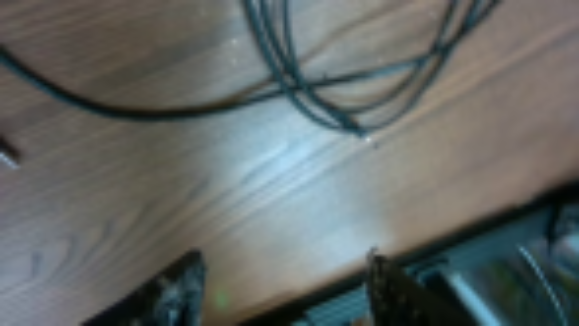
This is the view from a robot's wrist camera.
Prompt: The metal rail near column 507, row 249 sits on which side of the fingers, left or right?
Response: Right

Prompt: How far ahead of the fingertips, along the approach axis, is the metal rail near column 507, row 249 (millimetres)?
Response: Roughly 206 mm

